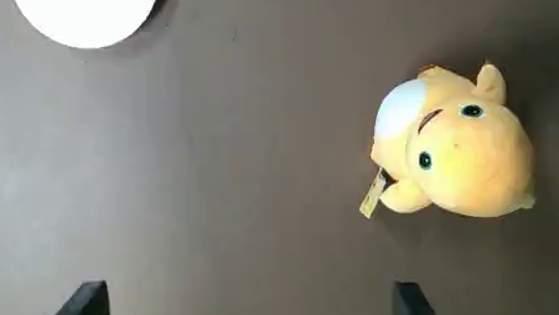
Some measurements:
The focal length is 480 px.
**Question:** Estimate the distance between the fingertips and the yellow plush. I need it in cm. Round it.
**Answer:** 30 centimetres away.

